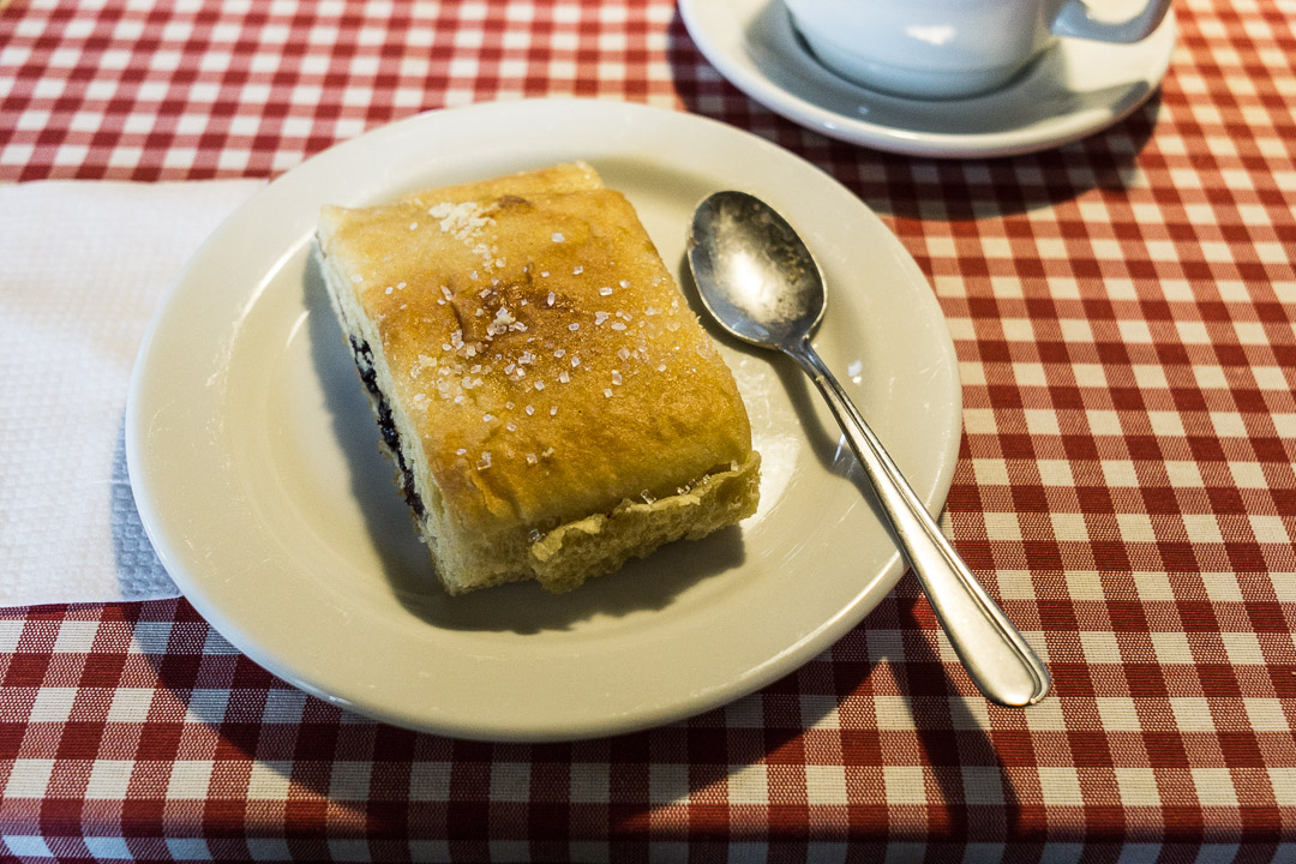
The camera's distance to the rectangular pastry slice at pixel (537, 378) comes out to twenty-two centimetres.
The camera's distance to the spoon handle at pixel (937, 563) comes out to twenty-one centimetres.
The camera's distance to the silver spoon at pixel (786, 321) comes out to twenty-six centimetres.
